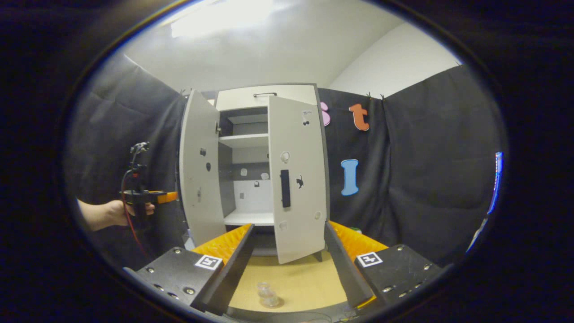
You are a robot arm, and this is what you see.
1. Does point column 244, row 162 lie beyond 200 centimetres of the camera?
No
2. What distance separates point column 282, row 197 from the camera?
51.4 centimetres
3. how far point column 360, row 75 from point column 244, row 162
194.3 centimetres
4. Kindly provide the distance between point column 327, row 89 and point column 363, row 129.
49.6 centimetres
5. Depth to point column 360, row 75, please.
141.2 centimetres
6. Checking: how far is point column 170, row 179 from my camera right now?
68.9 centimetres
